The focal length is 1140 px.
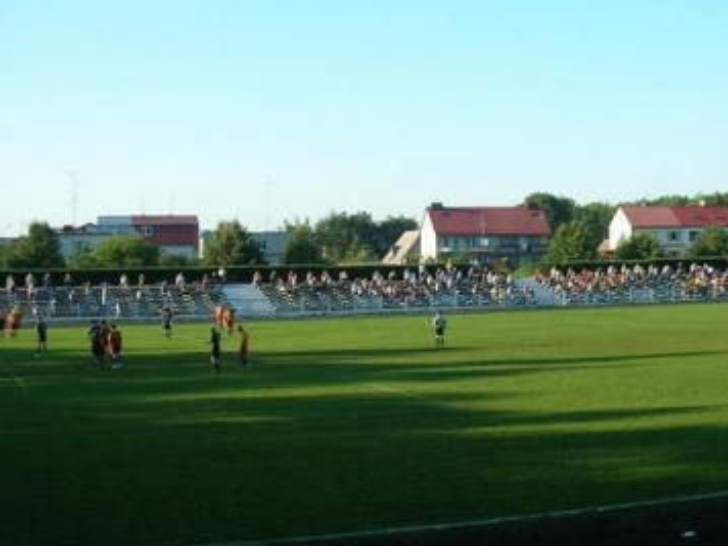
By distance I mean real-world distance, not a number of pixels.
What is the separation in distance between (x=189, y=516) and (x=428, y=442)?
650 cm

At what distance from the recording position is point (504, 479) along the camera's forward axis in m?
17.4

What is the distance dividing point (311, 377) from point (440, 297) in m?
44.5

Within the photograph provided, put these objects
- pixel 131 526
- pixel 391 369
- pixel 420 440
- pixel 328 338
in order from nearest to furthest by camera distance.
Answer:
pixel 131 526, pixel 420 440, pixel 391 369, pixel 328 338

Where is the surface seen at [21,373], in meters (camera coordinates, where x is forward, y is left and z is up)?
(36.92, 10.72, -3.12)

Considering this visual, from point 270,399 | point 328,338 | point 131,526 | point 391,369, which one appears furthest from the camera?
point 328,338

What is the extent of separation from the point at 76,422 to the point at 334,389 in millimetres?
7368

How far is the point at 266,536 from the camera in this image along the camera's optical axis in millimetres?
14416

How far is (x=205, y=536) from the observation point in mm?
14527

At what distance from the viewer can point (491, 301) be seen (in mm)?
78662

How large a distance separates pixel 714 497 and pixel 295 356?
2653cm

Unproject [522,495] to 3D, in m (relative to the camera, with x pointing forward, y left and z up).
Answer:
(16.19, -2.23, -3.13)

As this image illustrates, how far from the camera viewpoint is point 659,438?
20.5m

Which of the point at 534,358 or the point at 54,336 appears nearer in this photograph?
the point at 534,358

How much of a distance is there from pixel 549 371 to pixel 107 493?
1828 centimetres

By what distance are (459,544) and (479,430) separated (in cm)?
899

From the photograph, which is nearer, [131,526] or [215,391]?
[131,526]

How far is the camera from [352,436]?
2228cm

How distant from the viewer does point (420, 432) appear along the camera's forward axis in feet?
73.8

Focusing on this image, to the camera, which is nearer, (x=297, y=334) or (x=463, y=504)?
(x=463, y=504)

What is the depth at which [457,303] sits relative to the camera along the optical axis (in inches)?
3029

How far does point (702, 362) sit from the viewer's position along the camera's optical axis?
34.5m

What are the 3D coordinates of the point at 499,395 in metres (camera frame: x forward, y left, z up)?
(27.90, -3.31, -2.98)
